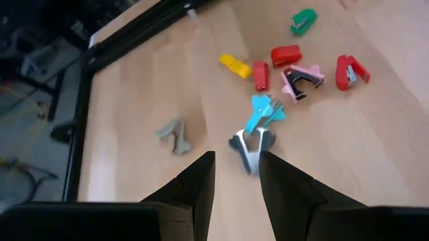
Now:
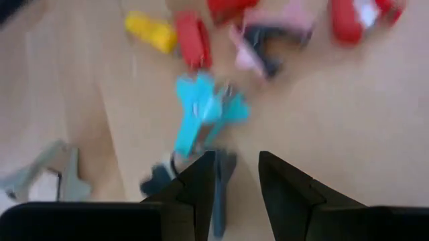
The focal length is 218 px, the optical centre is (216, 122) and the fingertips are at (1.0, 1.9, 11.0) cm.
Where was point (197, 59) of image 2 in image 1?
[262, 85]
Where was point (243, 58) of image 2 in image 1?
[286, 88]
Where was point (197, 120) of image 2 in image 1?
[259, 115]
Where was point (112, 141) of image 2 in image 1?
[205, 122]
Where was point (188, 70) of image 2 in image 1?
[255, 90]
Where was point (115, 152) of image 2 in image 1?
[206, 129]
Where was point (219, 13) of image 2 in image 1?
[277, 63]
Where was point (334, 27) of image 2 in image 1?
[335, 79]
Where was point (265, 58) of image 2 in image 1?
[296, 89]
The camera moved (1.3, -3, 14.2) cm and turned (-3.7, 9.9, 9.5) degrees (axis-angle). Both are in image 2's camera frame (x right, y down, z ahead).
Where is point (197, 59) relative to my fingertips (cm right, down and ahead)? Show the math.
In image 1: (262, 85)
Lens distortion: small
Without the rotation = (262, 85) rotated by (3.7, -9.9, -9.5) degrees = (216, 67)
Shift in x = 216 - 197 = 19 px
Pixels from centre = 216 - 216 = 0 px
Depth = (focal length * move right - pixels from centre * move ahead) / shift = (218 * 1.3 - 0 * 14.2) / 19 = (283.4 - 0) / 19 = 283.4 / 19 = 14.9 cm
Right of the camera = (x - centre x) * depth / focal length = (197 - 216) * 14.9 / 218 = -1.3 cm
Down from the camera = (y - centre y) * depth / focal length = (59 - 122) * 14.9 / 218 = -4.3 cm
Offset = (right, down, depth) - fingertips = (-1.3, -4.3, 14.9) - (1.0, 1.9, 11.0) = (-2.3, -6.2, 3.9) cm
Would the fingertips close on that exact spot? no
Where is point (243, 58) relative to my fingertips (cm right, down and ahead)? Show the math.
In image 1: (286, 88)
Lens distortion: small
Without the rotation = (286, 88) rotated by (3.7, -9.9, -9.5) degrees = (240, 67)
Shift in y = 67 - 58 = 9 px, too small to triangulate
Depth by eye: about 14.5 cm
Right of the camera = (x - centre x) * depth / focal length = (243 - 216) * 14.5 / 218 = 1.8 cm
Down from the camera = (y - centre y) * depth / focal length = (58 - 122) * 14.5 / 218 = -4.3 cm
Offset = (right, down, depth) - fingertips = (1.8, -4.3, 14.5) - (1.0, 1.9, 11.0) = (0.8, -6.2, 3.5) cm
Would the fingertips close on that exact spot? no
